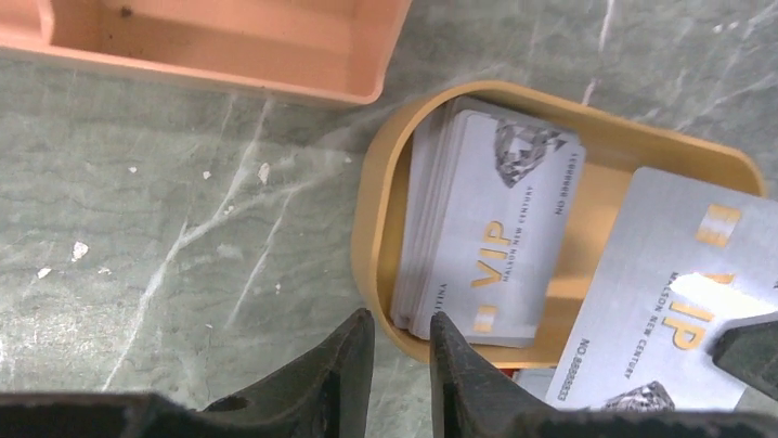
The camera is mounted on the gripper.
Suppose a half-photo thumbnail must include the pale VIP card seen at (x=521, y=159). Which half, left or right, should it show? Right.
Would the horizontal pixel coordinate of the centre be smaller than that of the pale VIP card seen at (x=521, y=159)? Yes.
